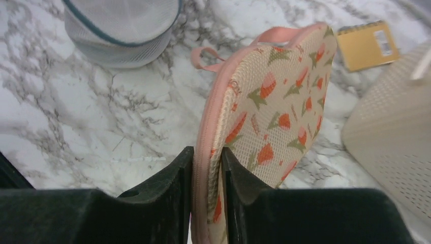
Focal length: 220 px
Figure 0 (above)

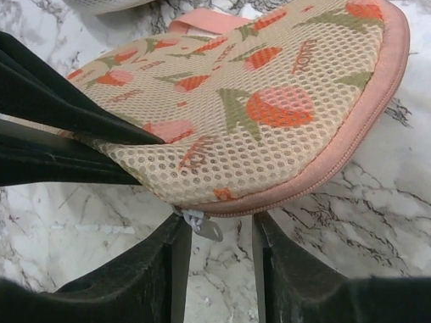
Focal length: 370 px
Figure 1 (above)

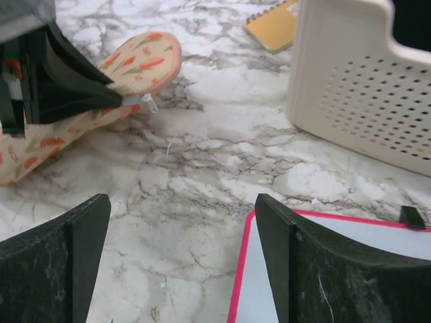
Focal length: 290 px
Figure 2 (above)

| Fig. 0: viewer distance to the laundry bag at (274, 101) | 20.0 centimetres |
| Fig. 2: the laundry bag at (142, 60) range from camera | 31.4 centimetres |
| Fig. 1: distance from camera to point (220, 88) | 16.3 centimetres |
